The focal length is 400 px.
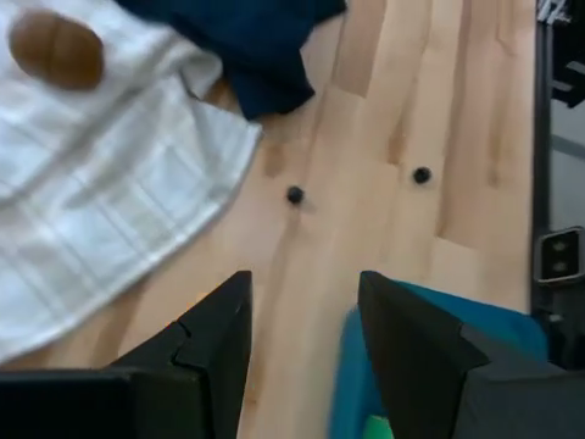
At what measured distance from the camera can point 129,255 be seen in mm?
292

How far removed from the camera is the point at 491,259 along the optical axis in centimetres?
36.3

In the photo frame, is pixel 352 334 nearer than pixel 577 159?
Yes

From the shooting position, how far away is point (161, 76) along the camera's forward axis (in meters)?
0.333

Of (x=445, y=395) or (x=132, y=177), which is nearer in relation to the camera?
(x=445, y=395)

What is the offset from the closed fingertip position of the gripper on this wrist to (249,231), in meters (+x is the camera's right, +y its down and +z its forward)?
(-0.041, -0.011, 0.214)

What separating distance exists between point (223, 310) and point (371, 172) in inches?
12.09

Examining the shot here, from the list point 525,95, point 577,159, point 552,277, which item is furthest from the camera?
point 577,159

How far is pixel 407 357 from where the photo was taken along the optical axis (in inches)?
3.06

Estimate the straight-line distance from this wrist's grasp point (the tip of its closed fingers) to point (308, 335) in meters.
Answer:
0.208

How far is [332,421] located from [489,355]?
0.246m

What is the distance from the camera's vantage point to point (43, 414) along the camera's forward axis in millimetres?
35

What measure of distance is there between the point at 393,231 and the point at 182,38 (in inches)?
9.72

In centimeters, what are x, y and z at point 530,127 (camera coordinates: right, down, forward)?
(25.4, -9.8, 43.0)

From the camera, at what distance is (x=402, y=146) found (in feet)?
1.262

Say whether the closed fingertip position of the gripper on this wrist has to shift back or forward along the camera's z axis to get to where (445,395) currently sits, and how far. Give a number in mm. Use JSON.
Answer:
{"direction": "back", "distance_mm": 45}

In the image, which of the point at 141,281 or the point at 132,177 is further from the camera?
the point at 132,177

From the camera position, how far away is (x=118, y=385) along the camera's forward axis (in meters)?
0.034

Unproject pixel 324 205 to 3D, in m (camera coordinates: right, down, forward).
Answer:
(0.028, -0.012, 0.346)

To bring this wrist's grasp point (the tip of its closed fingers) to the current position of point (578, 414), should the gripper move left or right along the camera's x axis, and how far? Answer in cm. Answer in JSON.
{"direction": "right", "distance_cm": 2.4}

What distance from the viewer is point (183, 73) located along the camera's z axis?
0.343m

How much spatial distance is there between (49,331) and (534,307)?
1.283 feet

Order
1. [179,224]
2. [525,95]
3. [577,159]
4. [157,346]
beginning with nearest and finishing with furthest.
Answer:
1. [157,346]
2. [179,224]
3. [525,95]
4. [577,159]

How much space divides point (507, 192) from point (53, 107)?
1.357 feet

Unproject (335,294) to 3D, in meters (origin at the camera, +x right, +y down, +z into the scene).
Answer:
(0.035, 0.061, 0.321)

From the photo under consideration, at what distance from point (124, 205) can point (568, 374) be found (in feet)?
1.019

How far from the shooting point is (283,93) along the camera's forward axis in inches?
13.70
